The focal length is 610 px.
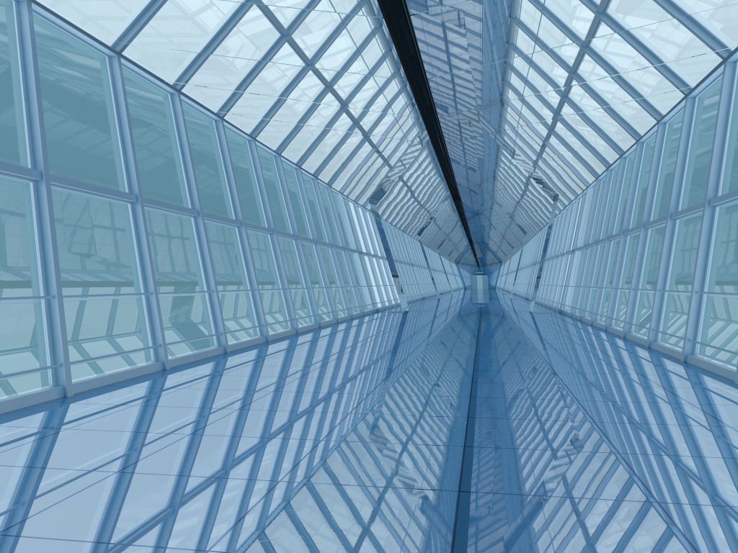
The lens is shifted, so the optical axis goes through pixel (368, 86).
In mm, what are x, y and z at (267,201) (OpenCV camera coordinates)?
(-2437, 2745, 14584)

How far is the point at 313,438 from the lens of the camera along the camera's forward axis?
4.43 m

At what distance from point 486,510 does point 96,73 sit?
4627 cm

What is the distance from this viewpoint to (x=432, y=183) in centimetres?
1660

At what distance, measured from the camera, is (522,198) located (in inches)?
872

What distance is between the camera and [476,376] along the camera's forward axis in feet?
24.1

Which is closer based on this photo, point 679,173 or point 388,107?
point 388,107

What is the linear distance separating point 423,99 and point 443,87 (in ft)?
2.78

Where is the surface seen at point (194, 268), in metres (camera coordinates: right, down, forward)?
(-9.05, 9.50, 31.74)

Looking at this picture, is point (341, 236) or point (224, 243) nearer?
point (341, 236)

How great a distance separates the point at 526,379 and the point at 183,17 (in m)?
5.81

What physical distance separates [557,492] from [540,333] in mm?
11165

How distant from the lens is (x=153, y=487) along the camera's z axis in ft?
11.0

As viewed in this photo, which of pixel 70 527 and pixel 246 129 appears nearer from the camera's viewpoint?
pixel 70 527

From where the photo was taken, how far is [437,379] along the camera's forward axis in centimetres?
712

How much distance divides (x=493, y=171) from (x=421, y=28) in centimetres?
996

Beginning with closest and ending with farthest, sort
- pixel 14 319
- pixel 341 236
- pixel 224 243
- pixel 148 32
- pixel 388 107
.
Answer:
pixel 148 32 < pixel 388 107 < pixel 341 236 < pixel 224 243 < pixel 14 319

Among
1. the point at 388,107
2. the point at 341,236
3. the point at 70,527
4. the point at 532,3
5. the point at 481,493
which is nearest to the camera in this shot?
the point at 70,527

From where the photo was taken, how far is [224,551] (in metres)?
2.56

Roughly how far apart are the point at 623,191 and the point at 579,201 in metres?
6.71

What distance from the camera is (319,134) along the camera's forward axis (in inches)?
504

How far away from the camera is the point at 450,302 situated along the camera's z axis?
3487cm

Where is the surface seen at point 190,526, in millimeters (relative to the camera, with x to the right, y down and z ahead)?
(-825, 2037, 2821)
